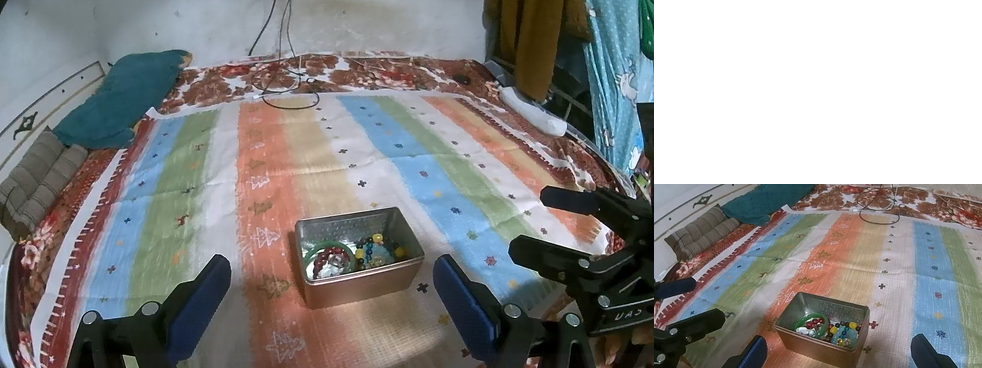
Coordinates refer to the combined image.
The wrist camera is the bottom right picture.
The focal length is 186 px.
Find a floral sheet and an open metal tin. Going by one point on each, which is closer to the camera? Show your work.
Floral sheet: pixel (948, 206), depth ≈ 79.7 cm
Open metal tin: pixel (822, 351), depth ≈ 27.8 cm
Depths: 27.8 < 79.7
Answer: open metal tin
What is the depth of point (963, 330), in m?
0.323
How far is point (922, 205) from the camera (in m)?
0.829
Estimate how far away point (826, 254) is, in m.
0.558
